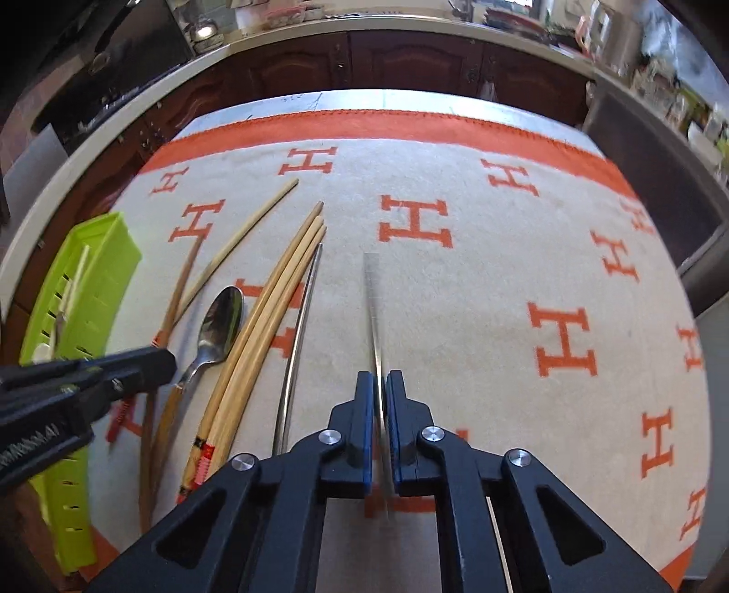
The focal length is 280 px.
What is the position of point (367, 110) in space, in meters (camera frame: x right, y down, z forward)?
(-0.012, -0.235, 0.261)

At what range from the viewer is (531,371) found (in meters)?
0.13

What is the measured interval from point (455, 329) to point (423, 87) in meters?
0.81

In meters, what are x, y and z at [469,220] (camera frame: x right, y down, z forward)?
(0.063, -0.064, 0.178)

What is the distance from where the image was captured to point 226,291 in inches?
5.63

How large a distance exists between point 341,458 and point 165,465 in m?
0.12

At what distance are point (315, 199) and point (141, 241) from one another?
0.17 m

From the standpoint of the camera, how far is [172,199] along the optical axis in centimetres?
20.6

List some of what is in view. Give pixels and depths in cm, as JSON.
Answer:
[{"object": "steel chopstick", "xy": [372, 292], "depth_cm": 15.3}]

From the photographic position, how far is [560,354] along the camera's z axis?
0.441 ft

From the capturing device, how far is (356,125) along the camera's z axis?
243 millimetres

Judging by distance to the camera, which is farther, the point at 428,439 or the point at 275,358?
the point at 275,358

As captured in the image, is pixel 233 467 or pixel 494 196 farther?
pixel 494 196

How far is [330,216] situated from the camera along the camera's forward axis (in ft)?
0.59

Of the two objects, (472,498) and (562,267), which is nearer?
(472,498)

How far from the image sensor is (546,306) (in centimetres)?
14.8

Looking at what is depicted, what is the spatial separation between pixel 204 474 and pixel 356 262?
0.15 metres

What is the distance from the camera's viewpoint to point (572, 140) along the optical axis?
0.27 meters
